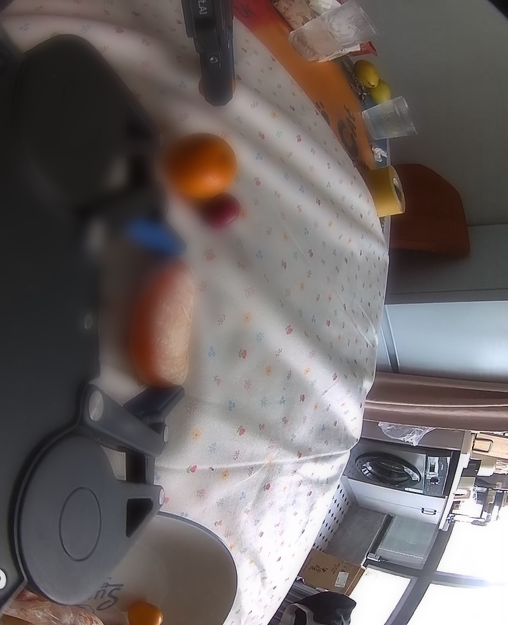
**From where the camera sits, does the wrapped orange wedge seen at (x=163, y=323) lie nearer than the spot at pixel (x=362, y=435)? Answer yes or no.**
Yes.

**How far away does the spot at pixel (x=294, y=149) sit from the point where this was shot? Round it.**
0.25 meters.

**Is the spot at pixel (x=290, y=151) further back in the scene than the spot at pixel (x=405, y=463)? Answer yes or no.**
No.

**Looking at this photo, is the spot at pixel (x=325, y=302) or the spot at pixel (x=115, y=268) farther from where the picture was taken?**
The spot at pixel (x=325, y=302).

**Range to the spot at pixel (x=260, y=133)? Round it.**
0.22 meters.

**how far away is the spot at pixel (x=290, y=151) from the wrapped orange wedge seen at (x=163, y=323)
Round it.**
0.23 meters.

